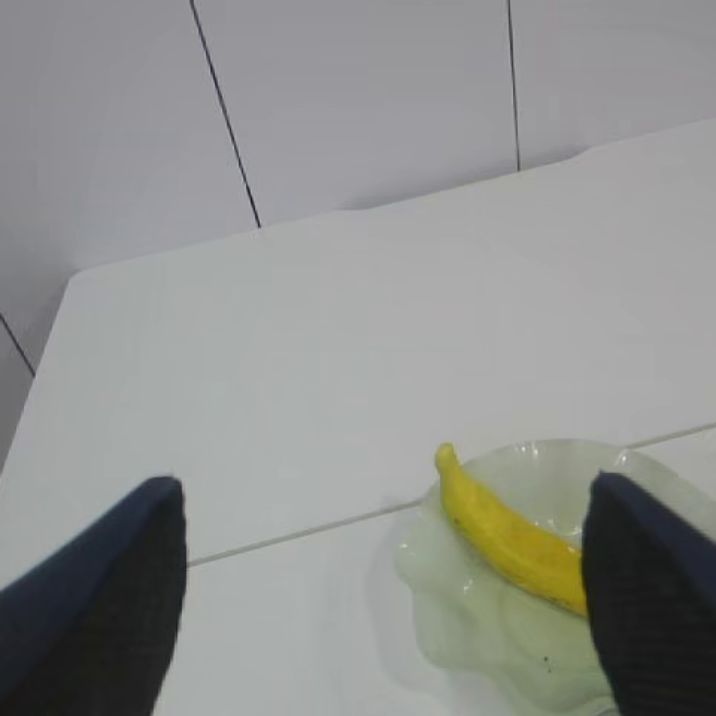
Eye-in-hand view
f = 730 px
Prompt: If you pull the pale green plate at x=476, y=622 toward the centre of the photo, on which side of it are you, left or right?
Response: Left

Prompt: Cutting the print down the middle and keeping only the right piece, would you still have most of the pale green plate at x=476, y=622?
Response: Yes

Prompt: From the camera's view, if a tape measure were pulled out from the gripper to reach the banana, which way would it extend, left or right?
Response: Right

